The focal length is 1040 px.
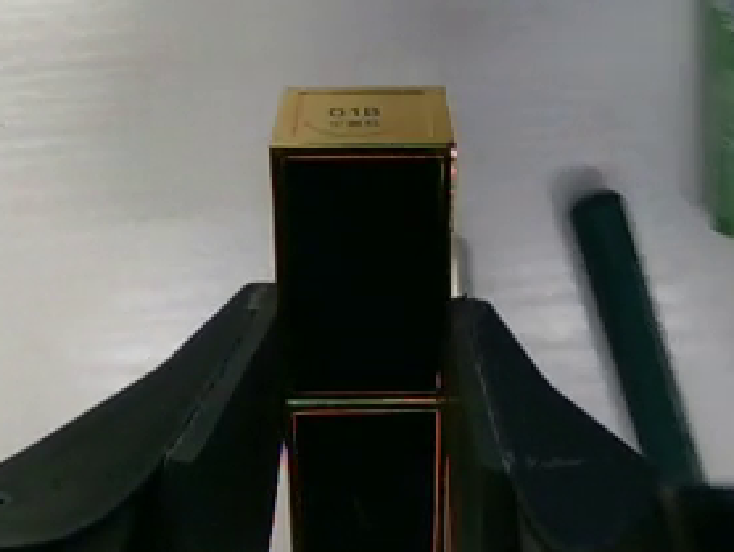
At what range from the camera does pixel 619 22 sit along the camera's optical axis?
0.215 m

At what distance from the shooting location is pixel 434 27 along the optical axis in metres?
0.210

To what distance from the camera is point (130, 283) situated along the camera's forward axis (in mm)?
221

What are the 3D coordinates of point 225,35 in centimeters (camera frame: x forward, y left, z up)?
(20.5, 2.8, 4.8)

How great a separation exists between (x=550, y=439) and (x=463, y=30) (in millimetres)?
136

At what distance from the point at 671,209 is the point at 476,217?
4.6 cm

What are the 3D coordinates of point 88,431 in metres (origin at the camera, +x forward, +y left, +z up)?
(0.095, 0.025, -0.014)

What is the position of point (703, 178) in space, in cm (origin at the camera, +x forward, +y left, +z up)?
(23.0, -7.6, 2.2)

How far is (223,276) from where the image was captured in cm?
22.3

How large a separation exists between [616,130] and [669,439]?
0.243ft

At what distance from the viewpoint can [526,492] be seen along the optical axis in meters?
0.078

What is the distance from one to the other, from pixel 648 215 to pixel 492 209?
3.7 centimetres

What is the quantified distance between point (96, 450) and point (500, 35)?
0.147 m

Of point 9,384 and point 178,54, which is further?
point 9,384

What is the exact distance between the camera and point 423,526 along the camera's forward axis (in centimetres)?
14.6

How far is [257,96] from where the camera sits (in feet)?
0.689

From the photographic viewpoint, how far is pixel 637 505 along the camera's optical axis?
0.076 meters

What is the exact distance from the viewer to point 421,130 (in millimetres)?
128
